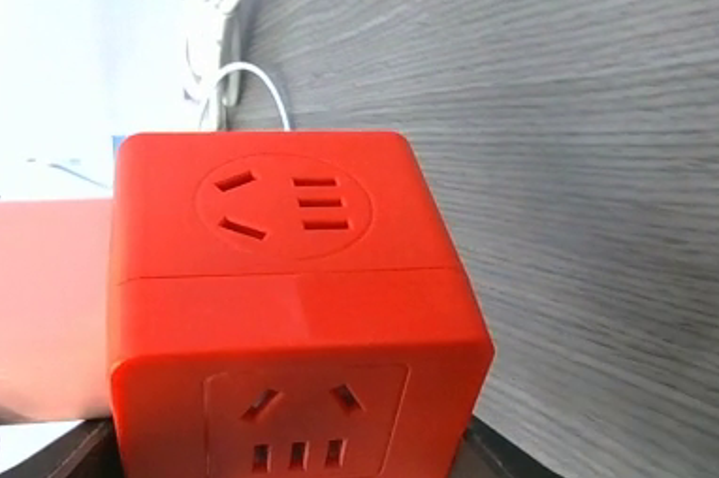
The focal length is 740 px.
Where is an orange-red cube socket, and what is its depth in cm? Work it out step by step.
Position in the image: (303, 350)
Opposite edges: (109, 344), (488, 337)
Span in the image = √((488 - 109)² + (344 - 337)²) = 379 px
Actual span ≈ 5.5 cm
Depth = focal length · actual span / span in the image = 740 · 5.5 / 379 = 10.7 cm
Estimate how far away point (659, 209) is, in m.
0.139
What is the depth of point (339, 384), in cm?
11.1
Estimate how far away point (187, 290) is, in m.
0.110
